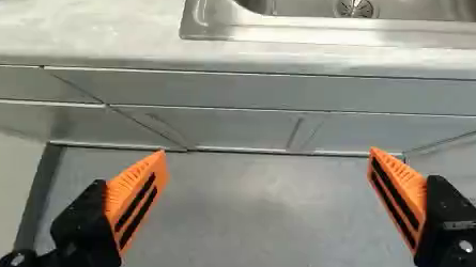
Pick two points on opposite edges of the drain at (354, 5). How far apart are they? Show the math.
Real size ≈ 9.0 cm
Endpoints: (335, 5), (372, 5)
Size in the image = 372 − 335 = 37 px
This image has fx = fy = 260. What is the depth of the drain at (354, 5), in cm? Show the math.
Distance from the camera = focal length × real size / size in the image = 260 × 9.0 / 37 = 63.2 cm
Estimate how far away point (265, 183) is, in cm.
107.6
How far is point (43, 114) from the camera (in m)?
0.618
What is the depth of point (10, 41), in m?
0.341
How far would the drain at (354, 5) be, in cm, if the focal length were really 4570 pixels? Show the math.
Distance from the camera = focal length × real size / size in the image = 4570 × 9.0 / 37 = 1111.6 cm
